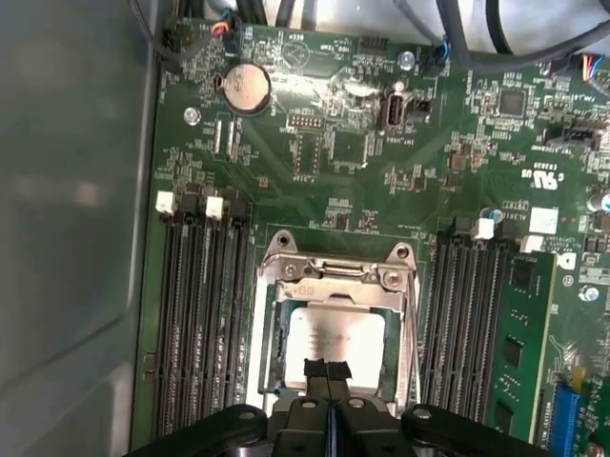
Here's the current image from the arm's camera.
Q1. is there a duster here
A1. no

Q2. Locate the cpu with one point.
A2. (335,335)

